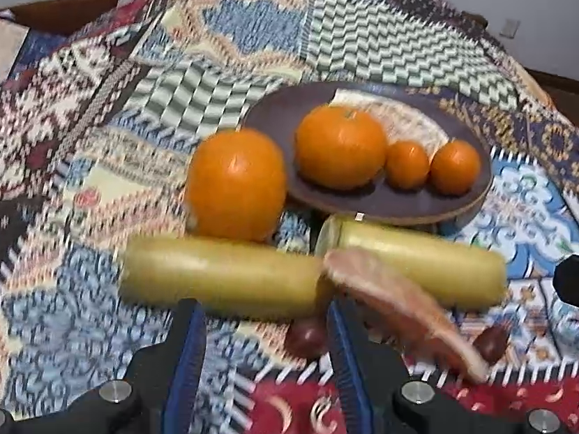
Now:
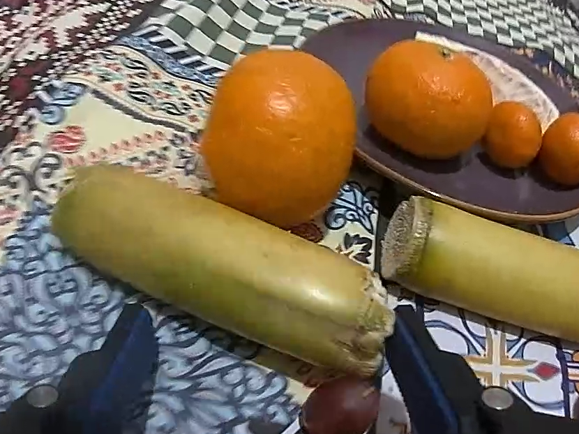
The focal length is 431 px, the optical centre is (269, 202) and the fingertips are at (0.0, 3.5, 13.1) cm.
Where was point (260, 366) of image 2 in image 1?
[240, 334]
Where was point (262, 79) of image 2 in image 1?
[221, 154]
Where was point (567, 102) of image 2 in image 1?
[457, 130]
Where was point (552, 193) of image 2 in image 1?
[445, 201]
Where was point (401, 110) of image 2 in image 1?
[318, 159]
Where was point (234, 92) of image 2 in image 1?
[204, 163]
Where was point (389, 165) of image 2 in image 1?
[314, 198]
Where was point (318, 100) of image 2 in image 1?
[261, 163]
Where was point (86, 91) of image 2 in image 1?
[95, 164]
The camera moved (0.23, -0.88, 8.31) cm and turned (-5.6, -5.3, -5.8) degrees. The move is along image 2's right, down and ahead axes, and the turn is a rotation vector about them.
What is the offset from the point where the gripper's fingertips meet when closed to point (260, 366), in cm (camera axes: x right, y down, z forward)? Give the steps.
Same point in image 1: (240, 334)
Lens distortion: small
With the camera's turn undone = (240, 334) rotated by (5.6, 5.3, 5.8) degrees = (269, 287)
Shift in y = 287 - 366 = -79 px
Pixels from centre = 287 - 202 = 85 px
Depth = (focal length * move down - pixels from centre * move ahead) / shift = (431 * (-0.88) - 85 * 8.31) / (-79) = (-379.28 - 706.35) / (-79) = -1085.63 / (-79) = 13.7 cm
Right of the camera: about -0.3 cm
Down from the camera: about 5.5 cm
From the fingertips = (right, down, depth) - fingertips = (-0.3, 5.5, 13.7) - (0.0, 3.5, 13.1) = (-0.3, 2.0, 0.6) cm
Between the fingers? no
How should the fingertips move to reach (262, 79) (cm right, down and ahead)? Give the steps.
Same point in image 1: (221, 154)
Lens distortion: small
With the camera's turn undone = (221, 154) rotated by (5.6, 5.3, 5.8) degrees = (268, 109)
Shift in y = 109 - 79 = 30 px
Pixels from centre = 109 - 202 = -93 px
Depth = (focal length * move down - pixels from centre * move ahead) / shift = (431 * (-0.88) - (-93) * 8.31) / 30 = (-379.28 - (-772.83)) / 30 = 393.55 / 30 = 13.1 cm
Right of the camera = (x - centre x) * depth / focal length = (262 - 269) * 13.1 / 431 = -0.2 cm
Down from the camera = (y - centre y) * depth / focal length = (79 - 202) * 13.1 / 431 = -3.7 cm
From the fingertips = (right, down, depth) - fingertips = (-0.2, -3.7, 13.1) - (0.0, 3.5, 13.1) = (-0.2, -7.2, 0.0) cm
Between the fingers? no
